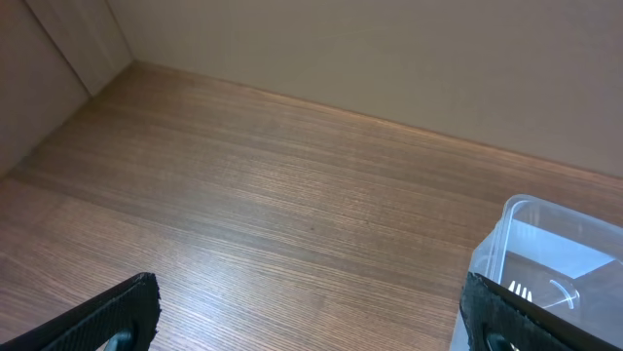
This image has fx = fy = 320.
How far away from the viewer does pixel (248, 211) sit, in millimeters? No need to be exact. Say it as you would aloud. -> four hundred three millimetres
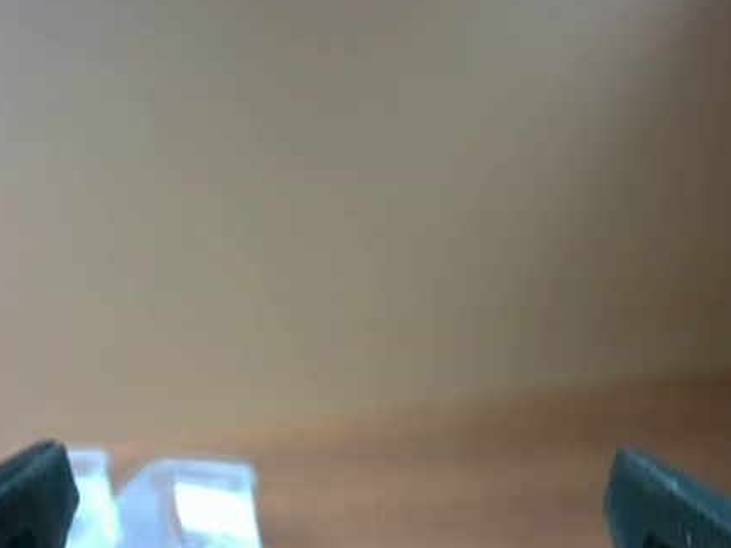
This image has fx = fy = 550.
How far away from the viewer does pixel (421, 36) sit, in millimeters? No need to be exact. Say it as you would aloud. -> six hundred nineteen millimetres
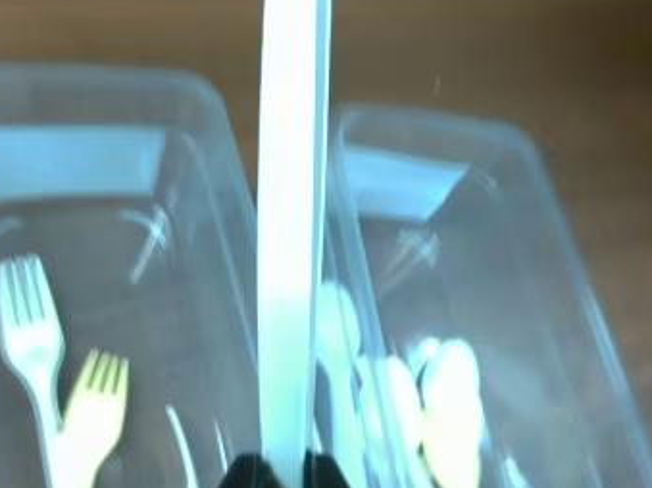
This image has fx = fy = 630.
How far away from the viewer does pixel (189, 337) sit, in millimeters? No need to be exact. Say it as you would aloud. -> three hundred thirty-seven millimetres
